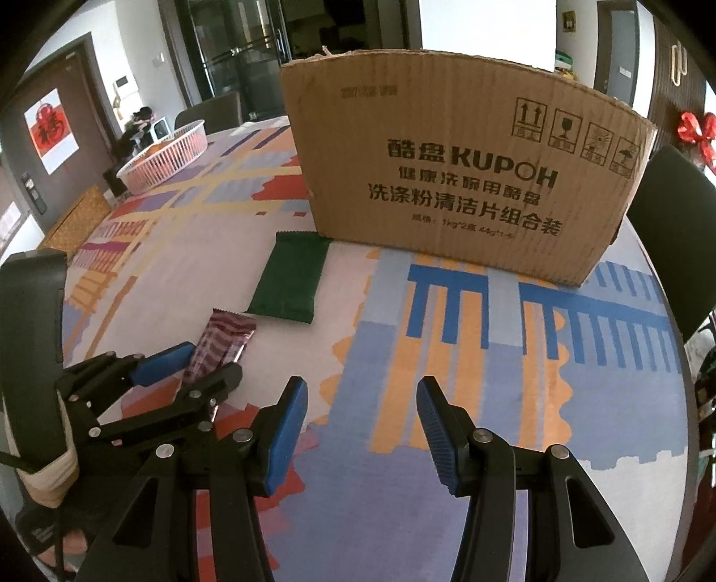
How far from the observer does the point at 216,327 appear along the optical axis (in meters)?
0.184

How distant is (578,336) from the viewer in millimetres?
155

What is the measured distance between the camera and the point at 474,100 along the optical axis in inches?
3.97

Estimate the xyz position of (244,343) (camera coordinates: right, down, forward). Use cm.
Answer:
(-8.1, 2.4, 17.8)

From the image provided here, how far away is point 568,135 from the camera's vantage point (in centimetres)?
9.2

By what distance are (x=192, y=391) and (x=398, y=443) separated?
0.114 metres

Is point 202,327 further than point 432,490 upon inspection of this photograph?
Yes

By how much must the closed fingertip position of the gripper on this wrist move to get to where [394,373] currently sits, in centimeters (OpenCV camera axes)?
(1.8, 0.2, 3.1)

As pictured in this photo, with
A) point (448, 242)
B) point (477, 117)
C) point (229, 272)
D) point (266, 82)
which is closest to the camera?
point (477, 117)

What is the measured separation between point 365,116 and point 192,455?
0.177 m

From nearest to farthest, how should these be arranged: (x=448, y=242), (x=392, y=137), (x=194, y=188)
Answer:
(x=392, y=137)
(x=448, y=242)
(x=194, y=188)

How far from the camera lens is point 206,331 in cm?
18.4

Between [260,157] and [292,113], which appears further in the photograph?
[260,157]

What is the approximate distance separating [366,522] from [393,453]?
0.138ft

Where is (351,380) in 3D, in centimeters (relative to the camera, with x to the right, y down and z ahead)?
(-0.7, 4.3, 16.0)

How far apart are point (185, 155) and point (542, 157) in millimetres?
638

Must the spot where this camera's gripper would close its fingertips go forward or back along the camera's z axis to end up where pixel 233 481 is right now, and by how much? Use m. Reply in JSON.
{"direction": "back", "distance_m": 0.074}

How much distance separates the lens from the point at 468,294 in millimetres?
187

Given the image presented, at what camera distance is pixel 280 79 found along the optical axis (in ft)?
0.390

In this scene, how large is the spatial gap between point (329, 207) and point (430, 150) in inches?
3.59

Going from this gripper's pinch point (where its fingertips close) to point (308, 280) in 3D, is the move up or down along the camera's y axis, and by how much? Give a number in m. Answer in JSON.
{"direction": "up", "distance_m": 0.057}

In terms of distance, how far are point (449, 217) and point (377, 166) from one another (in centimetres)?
5.8

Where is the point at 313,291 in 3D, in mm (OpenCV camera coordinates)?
(-35, -12, 195)

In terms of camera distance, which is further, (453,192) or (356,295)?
(356,295)

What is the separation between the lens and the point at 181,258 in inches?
10.00

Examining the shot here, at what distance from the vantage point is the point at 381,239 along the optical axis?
210mm

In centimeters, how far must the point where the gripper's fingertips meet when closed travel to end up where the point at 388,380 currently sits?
3.3
